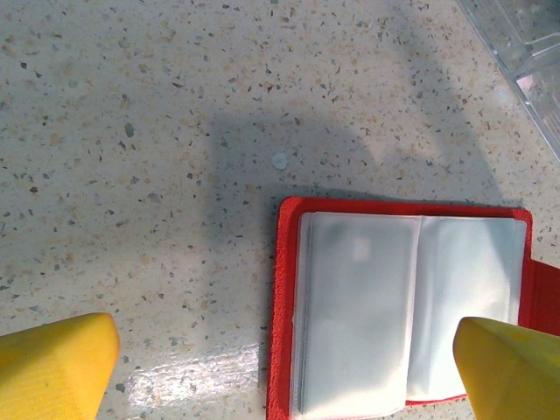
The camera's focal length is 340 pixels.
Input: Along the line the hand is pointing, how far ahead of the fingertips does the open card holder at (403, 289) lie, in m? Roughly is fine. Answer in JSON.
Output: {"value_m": 0.06}
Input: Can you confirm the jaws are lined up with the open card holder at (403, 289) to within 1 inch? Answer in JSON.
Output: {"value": false}
